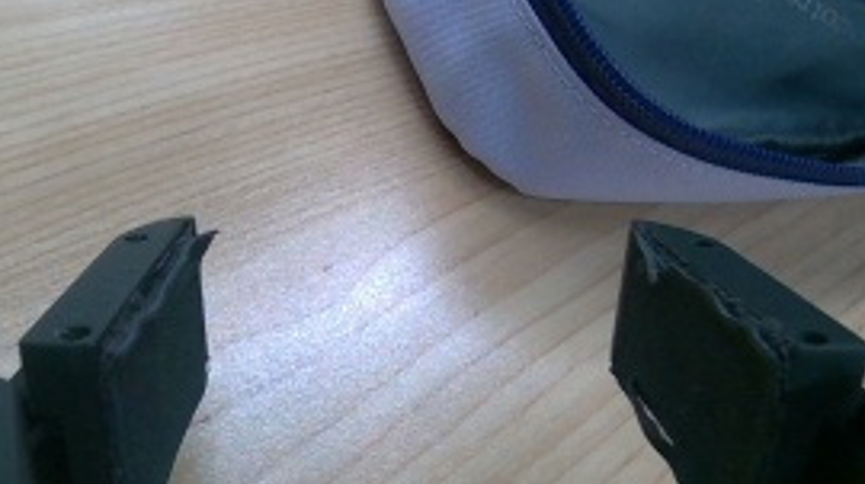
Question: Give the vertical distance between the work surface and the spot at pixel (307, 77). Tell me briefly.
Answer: Measured up from the work surface, the spot at pixel (307, 77) is at 0 inches.

